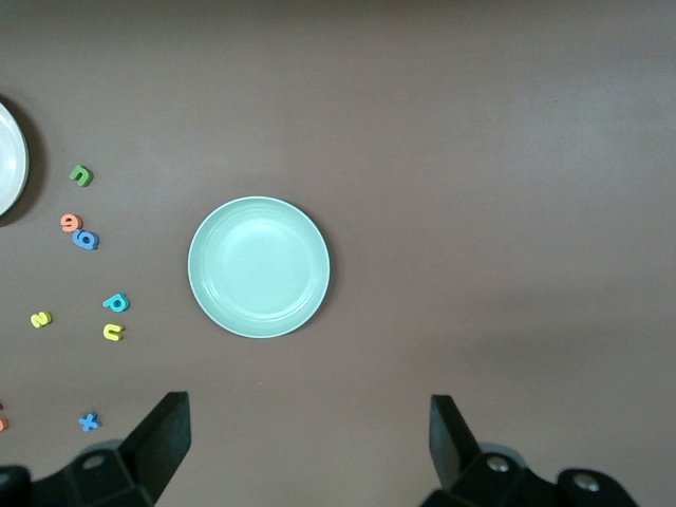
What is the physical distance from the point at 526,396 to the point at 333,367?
29.0 cm

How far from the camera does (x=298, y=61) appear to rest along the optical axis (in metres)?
0.560

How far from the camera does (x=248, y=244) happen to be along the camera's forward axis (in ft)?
1.913

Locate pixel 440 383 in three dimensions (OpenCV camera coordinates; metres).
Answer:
(0.148, 0.191, 0.604)

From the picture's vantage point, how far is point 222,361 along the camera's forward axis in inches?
24.01

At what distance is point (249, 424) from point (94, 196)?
0.407 metres

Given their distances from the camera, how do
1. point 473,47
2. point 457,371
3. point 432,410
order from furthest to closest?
point 457,371, point 473,47, point 432,410

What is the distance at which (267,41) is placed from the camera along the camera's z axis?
0.558 meters

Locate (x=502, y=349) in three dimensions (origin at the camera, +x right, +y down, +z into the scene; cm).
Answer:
(23.6, 13.7, 59.5)

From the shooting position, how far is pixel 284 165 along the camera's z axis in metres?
0.576

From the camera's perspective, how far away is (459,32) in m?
0.550

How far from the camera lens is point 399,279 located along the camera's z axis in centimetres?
58.9

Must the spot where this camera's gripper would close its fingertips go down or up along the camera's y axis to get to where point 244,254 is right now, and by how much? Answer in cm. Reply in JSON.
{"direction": "up", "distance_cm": 6.1}

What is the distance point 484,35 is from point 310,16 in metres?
0.238

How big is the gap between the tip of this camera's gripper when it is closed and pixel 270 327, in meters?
0.433

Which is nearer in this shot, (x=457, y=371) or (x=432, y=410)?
(x=432, y=410)

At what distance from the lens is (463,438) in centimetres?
11.6

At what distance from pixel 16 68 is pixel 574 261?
0.835 meters

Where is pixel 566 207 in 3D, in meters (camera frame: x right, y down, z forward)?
(0.318, -0.067, 0.571)

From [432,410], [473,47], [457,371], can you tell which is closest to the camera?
[432,410]

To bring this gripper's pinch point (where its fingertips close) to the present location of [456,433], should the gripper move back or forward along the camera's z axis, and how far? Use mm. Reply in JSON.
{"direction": "back", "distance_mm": 45}

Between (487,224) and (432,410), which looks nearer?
(432,410)

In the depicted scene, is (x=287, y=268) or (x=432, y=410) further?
(x=287, y=268)

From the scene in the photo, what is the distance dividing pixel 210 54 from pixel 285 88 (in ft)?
0.374

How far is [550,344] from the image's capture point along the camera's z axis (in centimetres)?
59.3

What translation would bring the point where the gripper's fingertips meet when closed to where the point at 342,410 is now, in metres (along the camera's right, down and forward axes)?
(0.014, 0.173, 0.449)

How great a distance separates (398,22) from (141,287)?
20.64 inches
